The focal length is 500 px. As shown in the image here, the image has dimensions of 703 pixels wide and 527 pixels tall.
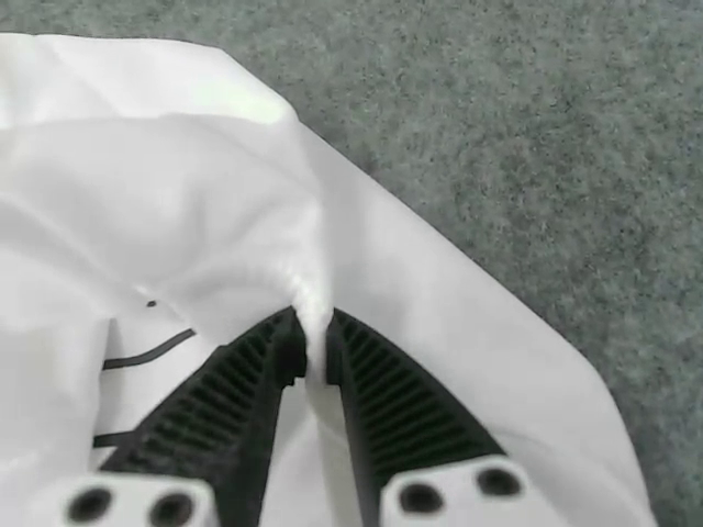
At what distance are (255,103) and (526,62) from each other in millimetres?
99

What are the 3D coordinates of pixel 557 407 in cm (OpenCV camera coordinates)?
(5.7, 4.0, 13.5)

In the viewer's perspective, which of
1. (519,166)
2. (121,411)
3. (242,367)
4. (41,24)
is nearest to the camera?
(242,367)

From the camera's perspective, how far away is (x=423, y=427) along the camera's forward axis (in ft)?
0.297

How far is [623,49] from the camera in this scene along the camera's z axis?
0.184m

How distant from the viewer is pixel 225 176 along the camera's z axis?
0.499ft

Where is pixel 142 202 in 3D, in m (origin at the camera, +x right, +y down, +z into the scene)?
(-0.060, -0.017, 0.149)

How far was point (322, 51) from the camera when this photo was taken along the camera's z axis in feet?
0.607

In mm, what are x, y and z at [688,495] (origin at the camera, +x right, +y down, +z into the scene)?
(93, 64, 134)

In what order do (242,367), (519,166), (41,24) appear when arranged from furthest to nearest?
1. (41,24)
2. (519,166)
3. (242,367)

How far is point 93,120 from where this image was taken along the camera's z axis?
0.534ft

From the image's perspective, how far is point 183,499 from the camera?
0.072 metres

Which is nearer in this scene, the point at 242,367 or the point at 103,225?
the point at 242,367

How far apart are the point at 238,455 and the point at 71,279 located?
0.094 meters

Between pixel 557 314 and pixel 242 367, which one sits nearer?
pixel 242 367

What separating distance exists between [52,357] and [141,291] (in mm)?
30

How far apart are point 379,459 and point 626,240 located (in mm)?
118

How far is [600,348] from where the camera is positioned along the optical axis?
0.483 feet

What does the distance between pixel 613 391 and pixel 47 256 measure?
16.9 cm

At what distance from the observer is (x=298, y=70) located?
182 mm

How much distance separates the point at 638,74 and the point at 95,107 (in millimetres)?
189

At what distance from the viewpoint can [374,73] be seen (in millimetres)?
182

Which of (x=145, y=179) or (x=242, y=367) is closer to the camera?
(x=242, y=367)
